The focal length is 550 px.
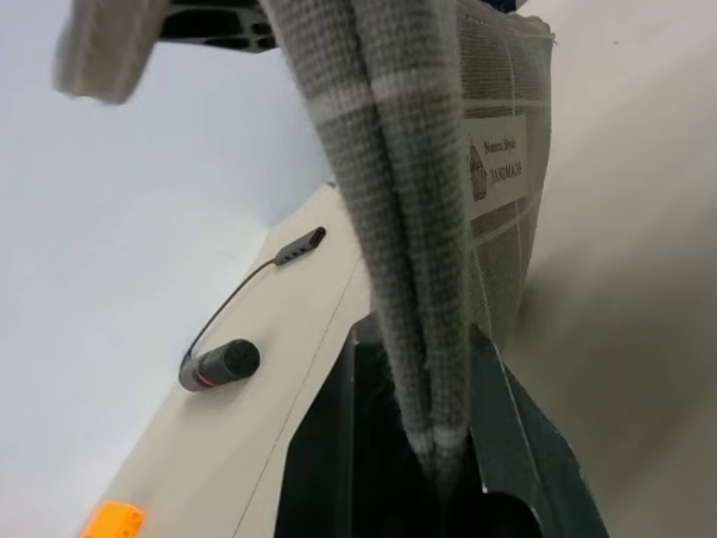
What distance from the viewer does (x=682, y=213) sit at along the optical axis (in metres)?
0.211

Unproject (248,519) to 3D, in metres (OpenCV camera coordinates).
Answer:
(-0.066, 0.149, 0.320)

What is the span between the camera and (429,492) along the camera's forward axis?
0.060 metres

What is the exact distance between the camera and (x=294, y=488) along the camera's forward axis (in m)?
0.058

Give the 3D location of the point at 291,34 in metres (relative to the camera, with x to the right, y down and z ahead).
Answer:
(-0.007, -0.024, 0.057)

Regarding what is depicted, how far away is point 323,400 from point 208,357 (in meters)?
0.471

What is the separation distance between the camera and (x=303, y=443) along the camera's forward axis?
0.063m

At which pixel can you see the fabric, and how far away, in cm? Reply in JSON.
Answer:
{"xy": [413, 166], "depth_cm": 5.7}

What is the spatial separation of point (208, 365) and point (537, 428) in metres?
0.474

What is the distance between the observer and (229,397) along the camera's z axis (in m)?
0.521

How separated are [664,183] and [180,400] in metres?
0.558

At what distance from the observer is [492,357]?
0.075 m

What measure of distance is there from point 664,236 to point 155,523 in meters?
0.428

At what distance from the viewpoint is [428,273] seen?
0.190 ft

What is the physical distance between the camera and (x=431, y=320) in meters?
0.058
